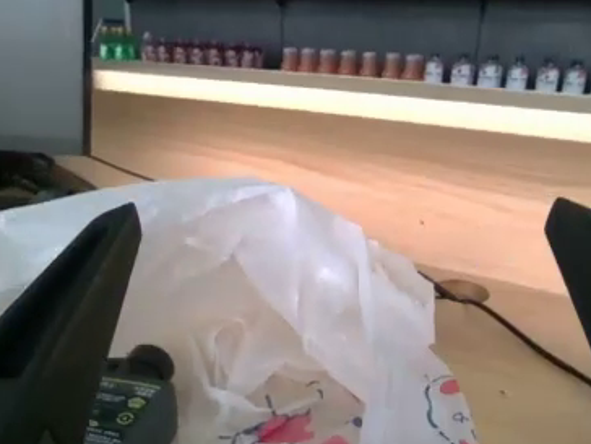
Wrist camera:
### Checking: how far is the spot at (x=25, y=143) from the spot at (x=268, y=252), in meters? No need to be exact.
0.27

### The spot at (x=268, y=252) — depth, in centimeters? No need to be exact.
31

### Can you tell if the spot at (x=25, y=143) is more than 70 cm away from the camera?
Nope

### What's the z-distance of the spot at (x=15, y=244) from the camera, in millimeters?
227

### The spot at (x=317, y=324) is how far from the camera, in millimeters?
315

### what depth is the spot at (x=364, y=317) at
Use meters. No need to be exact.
0.29

